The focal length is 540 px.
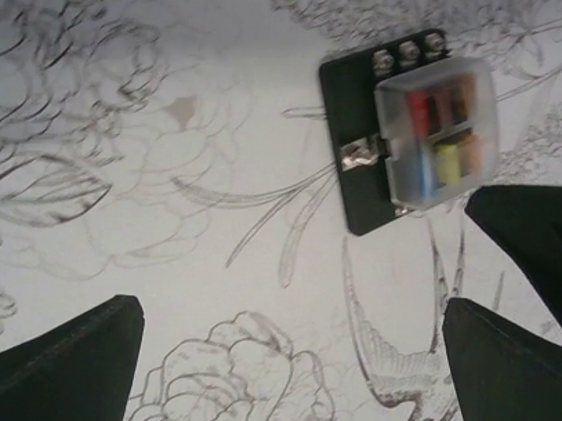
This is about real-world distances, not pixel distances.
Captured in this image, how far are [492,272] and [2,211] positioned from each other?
0.892 ft

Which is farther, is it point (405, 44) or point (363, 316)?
point (363, 316)

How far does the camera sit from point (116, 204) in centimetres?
21.4

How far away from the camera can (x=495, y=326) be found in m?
0.113

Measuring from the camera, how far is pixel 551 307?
18.0 centimetres

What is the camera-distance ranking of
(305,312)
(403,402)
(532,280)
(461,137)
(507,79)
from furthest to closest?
1. (403,402)
2. (507,79)
3. (305,312)
4. (461,137)
5. (532,280)

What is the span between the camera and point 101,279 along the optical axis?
0.718ft

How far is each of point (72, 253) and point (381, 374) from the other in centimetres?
19.0

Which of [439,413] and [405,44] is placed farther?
[439,413]

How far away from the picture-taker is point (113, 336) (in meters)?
0.126

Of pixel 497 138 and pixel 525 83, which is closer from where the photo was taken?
pixel 497 138

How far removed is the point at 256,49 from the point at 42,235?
0.111 metres

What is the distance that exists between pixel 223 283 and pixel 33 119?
10.3cm

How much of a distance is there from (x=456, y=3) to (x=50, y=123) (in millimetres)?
193

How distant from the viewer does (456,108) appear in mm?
235

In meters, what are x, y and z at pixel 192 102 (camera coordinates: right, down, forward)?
(-0.035, -0.042, 0.217)

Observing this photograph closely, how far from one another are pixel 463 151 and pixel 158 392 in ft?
0.581

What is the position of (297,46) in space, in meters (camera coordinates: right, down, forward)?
(0.007, -0.069, 0.231)

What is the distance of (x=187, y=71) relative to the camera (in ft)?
0.699

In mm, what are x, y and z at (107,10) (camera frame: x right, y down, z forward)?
(-61, -70, 195)

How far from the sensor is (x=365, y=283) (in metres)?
0.285

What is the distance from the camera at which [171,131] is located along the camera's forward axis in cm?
21.6

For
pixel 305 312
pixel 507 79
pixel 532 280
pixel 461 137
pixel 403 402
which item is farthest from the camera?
pixel 403 402
